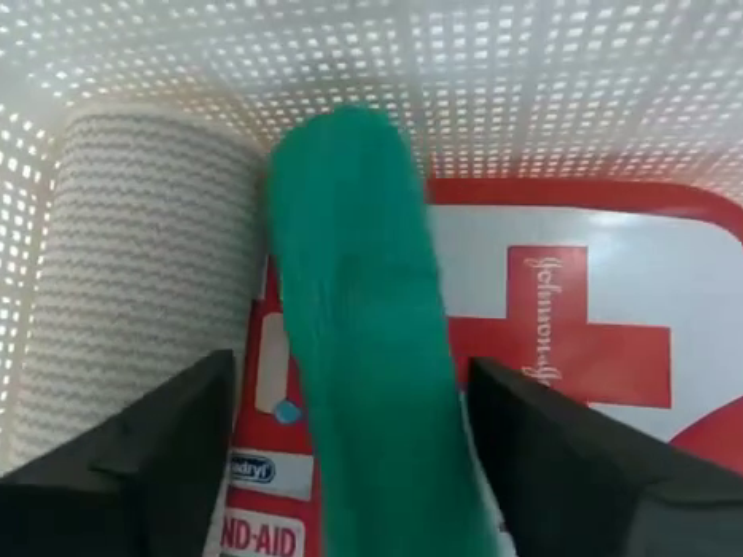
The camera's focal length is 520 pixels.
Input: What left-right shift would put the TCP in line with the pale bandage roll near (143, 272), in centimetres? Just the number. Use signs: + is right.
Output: -5
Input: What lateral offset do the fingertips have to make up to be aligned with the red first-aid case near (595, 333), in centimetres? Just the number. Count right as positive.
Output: 6
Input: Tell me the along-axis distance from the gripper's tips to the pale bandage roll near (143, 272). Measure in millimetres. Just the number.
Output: 15
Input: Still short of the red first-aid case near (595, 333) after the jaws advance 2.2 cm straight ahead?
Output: no
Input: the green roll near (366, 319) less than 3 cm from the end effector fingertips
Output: yes
